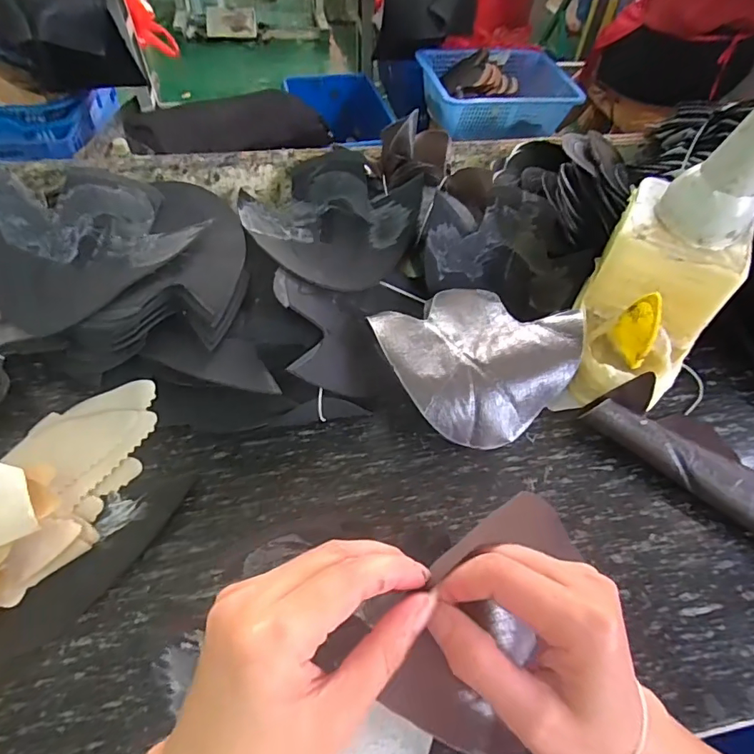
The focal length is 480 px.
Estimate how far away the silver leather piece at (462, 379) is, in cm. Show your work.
Edge pixels: (368, 323), (583, 323)
Physical span ~ 19.5 cm
Span in pixels = 583 - 368 = 215 px
Depth = focal length * physical span / span in pixels = 480 * 19.5 / 215 = 43.5 cm
